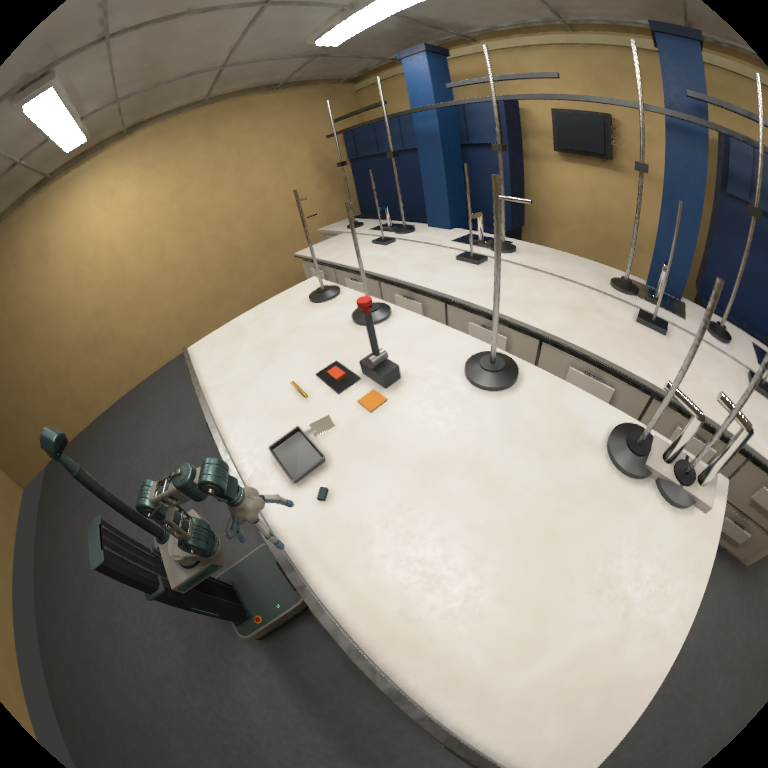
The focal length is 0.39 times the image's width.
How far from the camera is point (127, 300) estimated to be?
3.117 meters

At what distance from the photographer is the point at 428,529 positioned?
0.882 metres

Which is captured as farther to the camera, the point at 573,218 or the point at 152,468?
the point at 573,218

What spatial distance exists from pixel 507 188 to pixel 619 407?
9.154 feet

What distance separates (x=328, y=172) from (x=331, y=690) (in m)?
6.317

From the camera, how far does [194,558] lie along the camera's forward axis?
0.838m

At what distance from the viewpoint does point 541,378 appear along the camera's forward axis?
126.7 centimetres

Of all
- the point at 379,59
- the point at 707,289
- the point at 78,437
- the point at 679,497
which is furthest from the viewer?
the point at 78,437

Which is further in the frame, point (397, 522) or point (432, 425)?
point (432, 425)

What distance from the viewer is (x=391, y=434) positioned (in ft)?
3.916

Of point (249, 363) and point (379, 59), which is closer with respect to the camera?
point (249, 363)

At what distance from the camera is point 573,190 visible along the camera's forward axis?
255.9 centimetres

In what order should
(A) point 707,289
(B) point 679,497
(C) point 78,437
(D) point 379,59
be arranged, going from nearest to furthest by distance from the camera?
(B) point 679,497 → (A) point 707,289 → (D) point 379,59 → (C) point 78,437

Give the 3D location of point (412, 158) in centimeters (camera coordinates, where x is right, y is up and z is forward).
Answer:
(40.5, 320.6, 342.3)

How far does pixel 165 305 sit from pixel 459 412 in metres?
4.505

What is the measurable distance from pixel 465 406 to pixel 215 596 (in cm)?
152.5

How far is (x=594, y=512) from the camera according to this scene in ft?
2.553

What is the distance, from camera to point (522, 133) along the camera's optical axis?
251.6 cm

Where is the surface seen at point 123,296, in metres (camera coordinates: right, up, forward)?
(-3.754, 1.261, 3.047)

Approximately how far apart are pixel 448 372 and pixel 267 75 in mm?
4801

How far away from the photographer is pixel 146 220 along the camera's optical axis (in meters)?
2.809

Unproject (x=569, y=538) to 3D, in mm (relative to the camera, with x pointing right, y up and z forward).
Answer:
(593, -494, 745)

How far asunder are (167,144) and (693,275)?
678.1cm
